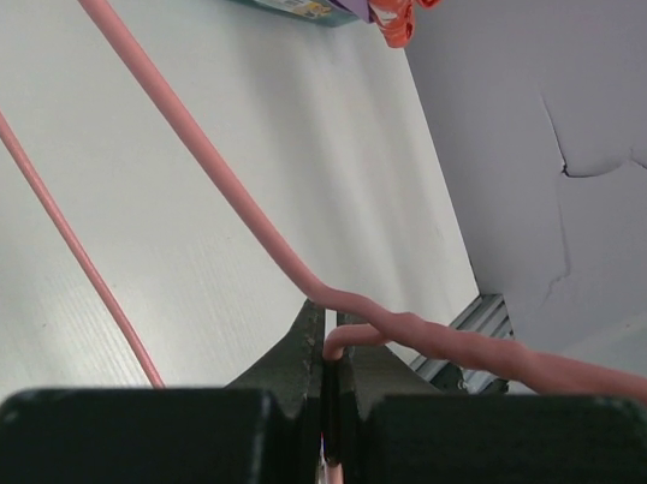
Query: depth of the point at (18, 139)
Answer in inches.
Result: 13.3 in
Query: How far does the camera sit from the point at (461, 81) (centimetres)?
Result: 76.3 cm
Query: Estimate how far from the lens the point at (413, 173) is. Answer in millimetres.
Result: 694 mm
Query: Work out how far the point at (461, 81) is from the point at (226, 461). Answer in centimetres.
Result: 81.7 cm
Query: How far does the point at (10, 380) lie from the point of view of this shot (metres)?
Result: 0.311 m
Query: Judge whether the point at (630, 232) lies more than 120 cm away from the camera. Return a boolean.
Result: false
